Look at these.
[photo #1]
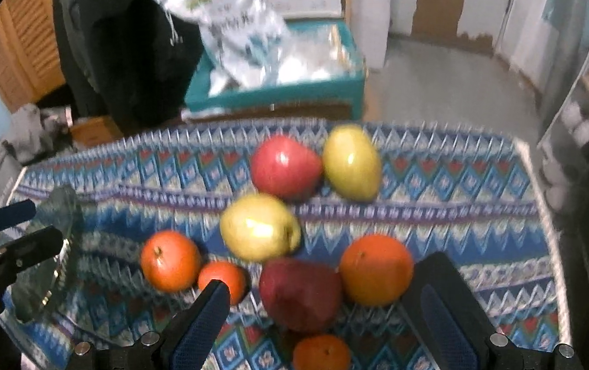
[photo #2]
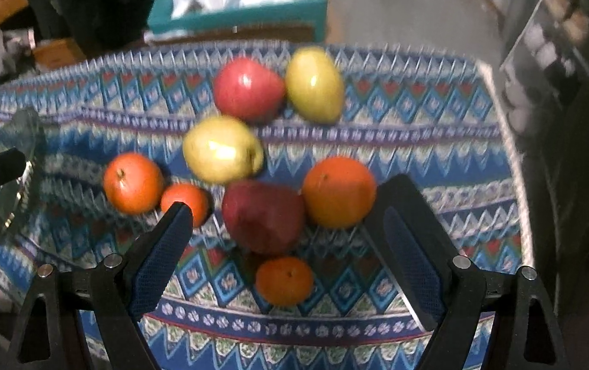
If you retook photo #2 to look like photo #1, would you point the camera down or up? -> up
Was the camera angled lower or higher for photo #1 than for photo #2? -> higher
